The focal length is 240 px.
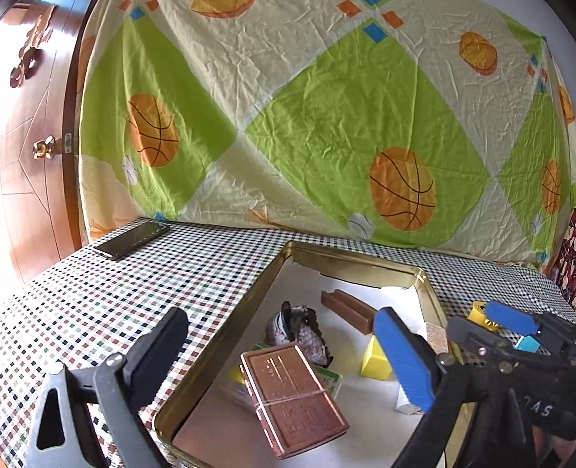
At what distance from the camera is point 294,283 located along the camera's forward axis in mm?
299

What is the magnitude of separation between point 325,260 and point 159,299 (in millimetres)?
226

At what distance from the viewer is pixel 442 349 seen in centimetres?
15.4

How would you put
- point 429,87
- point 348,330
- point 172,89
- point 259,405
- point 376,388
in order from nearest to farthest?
point 259,405 < point 376,388 < point 348,330 < point 429,87 < point 172,89

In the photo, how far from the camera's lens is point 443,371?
0.192 ft

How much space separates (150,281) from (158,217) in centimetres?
24.0

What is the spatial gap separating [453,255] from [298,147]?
0.429m

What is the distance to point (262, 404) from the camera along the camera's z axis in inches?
4.23

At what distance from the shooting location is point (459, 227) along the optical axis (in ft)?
1.410

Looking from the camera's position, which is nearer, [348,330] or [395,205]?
[348,330]

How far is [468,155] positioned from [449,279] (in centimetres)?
26.1

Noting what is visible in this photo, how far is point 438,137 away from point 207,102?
452 mm

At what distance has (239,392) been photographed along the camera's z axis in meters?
0.140

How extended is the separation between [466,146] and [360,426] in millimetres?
514

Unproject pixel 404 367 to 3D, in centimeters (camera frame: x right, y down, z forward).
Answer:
(4.7, 5.2, 7.6)

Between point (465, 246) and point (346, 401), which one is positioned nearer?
point (346, 401)

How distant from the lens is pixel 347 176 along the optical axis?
418 mm

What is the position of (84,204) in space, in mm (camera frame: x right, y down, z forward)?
(-500, -78, 427)

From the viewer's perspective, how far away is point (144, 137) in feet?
1.298

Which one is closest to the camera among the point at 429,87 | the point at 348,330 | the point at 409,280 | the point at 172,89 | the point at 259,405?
the point at 259,405

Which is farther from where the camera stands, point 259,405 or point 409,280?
point 409,280

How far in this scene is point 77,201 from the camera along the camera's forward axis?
1.467 feet

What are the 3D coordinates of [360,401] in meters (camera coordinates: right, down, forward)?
(0.060, 0.134, 0.152)
